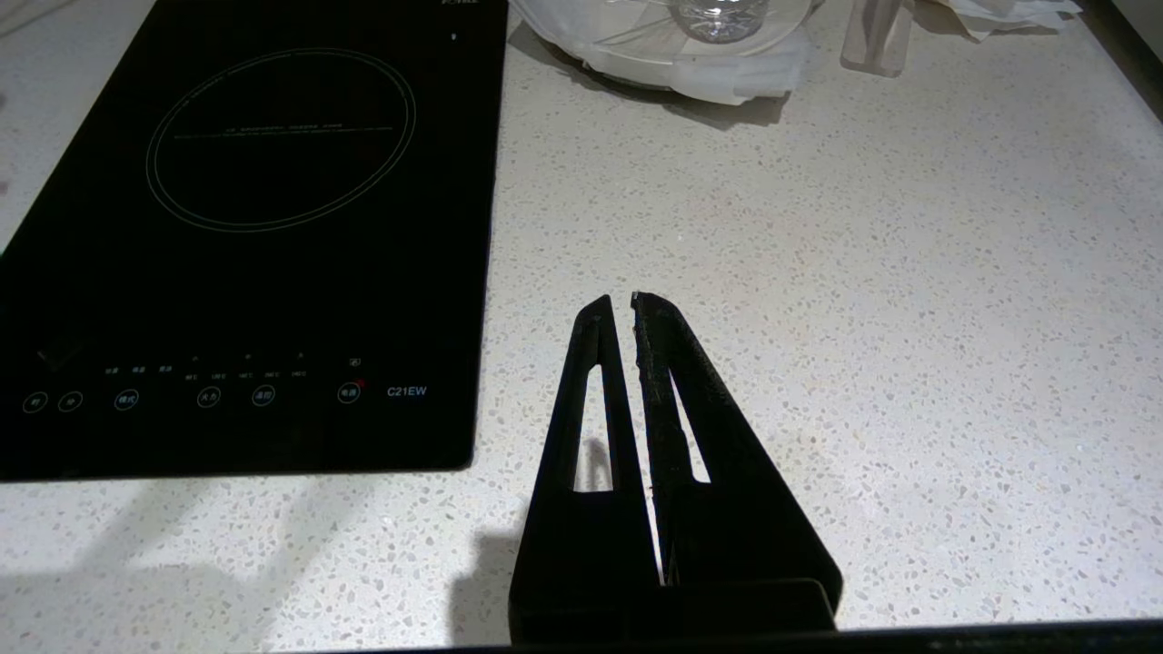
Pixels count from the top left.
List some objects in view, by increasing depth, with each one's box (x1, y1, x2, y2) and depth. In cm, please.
black induction cooktop: [0, 0, 506, 481], 35.3 cm
white plastic bag: [510, 0, 811, 105], 40.3 cm

